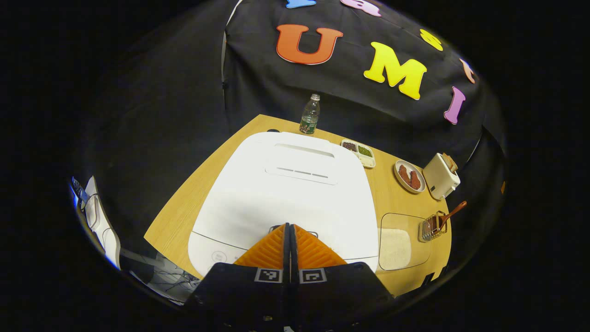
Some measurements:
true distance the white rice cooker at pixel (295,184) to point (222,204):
102 mm
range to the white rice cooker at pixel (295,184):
203 mm
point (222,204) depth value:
160 mm
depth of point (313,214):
172 mm
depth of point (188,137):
658 mm
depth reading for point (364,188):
207 mm
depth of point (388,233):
311 mm
